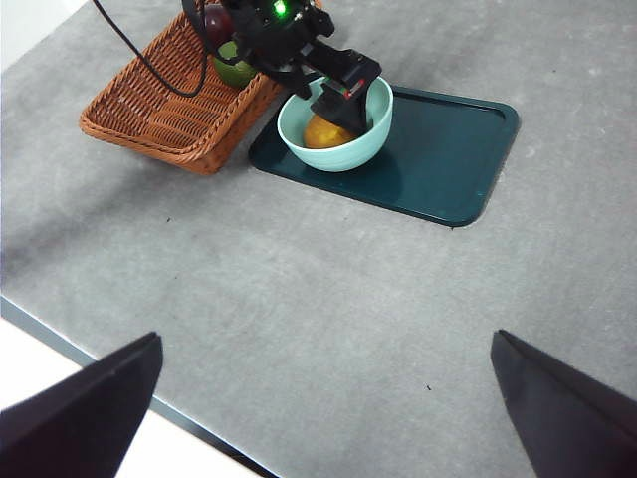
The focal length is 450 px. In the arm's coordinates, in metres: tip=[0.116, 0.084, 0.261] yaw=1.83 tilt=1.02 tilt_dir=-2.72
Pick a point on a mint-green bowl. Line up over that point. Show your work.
Mint-green bowl: pixel (352, 154)
Spot straight below the gripper: below the image
Offset right in the image ≈ -0.022 m
Offset up in the image ≈ 0.267 m
Image right, in the arm's axes = (cos(yaw), sin(yaw)) = (cos(1.83), sin(1.83)) = (-0.256, 0.967)
Image up, in the arm's axes = (-sin(yaw), cos(yaw)) = (-0.967, -0.256)
Move = offset right × image right + offset up × image up = -0.022 × (-0.256, 0.967) + 0.267 × (-0.967, -0.256) = (-0.253, -0.090) m
New position = tip + move = (0.116, 0.084) + (-0.253, -0.090) = (-0.137, -0.006) m
Length of the move = √((-0.253)² + (-0.090)²) = 0.269 m
Lined up before the move (within 0.02 m)? 0.269 ≥ 0.02, so no
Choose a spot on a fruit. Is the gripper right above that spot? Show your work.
Fruit: pixel (321, 134)
Spot straight below the gripper: below the image
Offset right in the image ≈ -0.054 m
Offset up in the image ≈ 0.304 m
Image right, in the arm's axes = (cos(yaw), sin(yaw)) = (cos(1.83), sin(1.83)) = (-0.256, 0.967)
Image up, in the arm's axes = (-sin(yaw), cos(yaw)) = (-0.967, -0.256)
Move = offset right × image right + offset up × image up = -0.054 × (-0.256, 0.967) + 0.304 × (-0.967, -0.256) = (-0.280, -0.130) m
New position = tip + move = (0.116, 0.084) + (-0.280, -0.130) = (-0.164, -0.046) m
Length of the move = √((-0.280)² + (-0.130)²) = 0.309 m
Lined up (within 0.02 m)? 0.309 ≥ 0.02, so no
